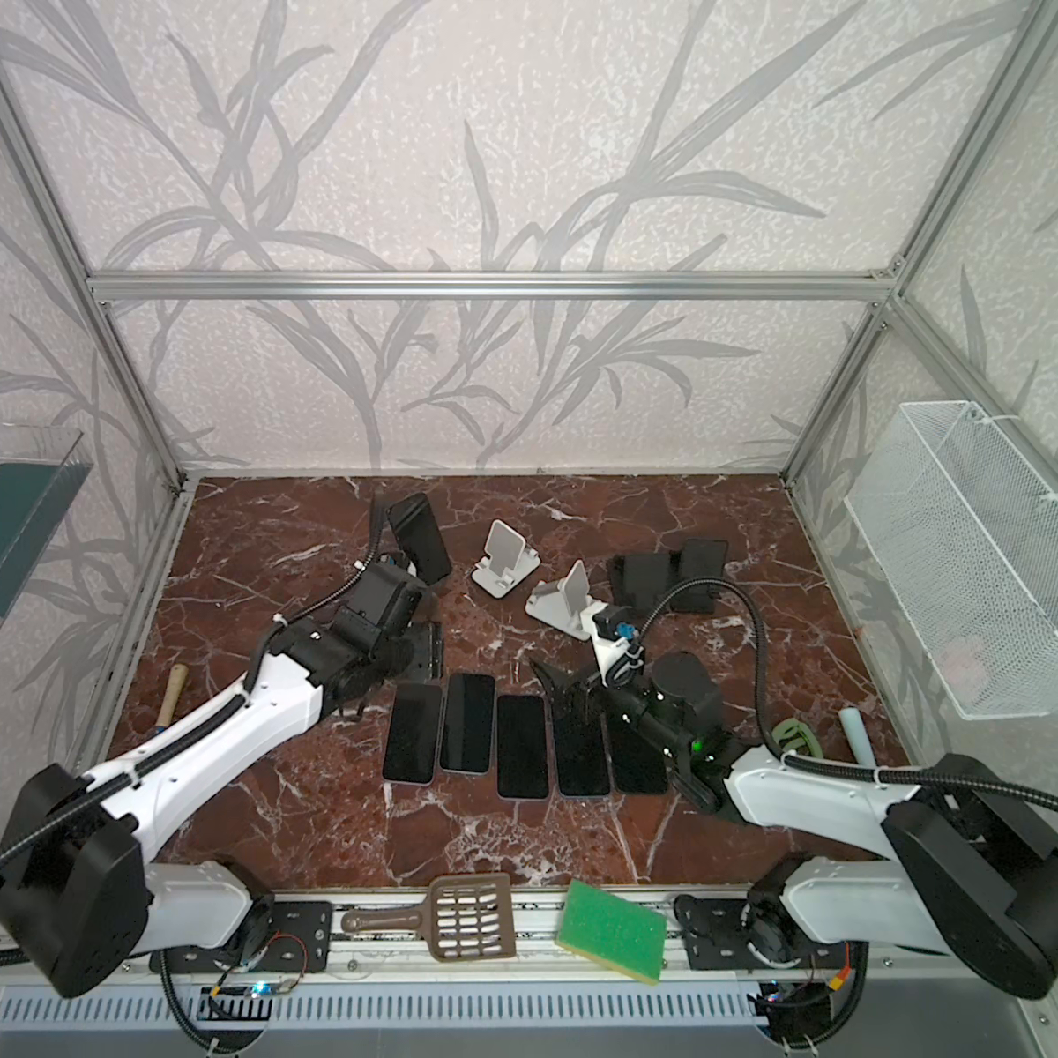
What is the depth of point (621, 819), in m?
0.846
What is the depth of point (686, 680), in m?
0.669
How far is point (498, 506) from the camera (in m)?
1.201
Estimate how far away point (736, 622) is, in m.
1.041
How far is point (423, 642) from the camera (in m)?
0.744
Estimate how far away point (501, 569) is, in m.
1.058
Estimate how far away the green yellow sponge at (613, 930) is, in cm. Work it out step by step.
Edge pixels: (560, 913), (666, 948)
Real span ≈ 12.2 cm
Span in the image = sqrt((666 - 560)^2 + (948 - 913)^2) = 112 px
Focal length ≈ 650 px
Depth = focal length * real span / span in the image = 650 * 12.2 / 112 = 70.8 cm
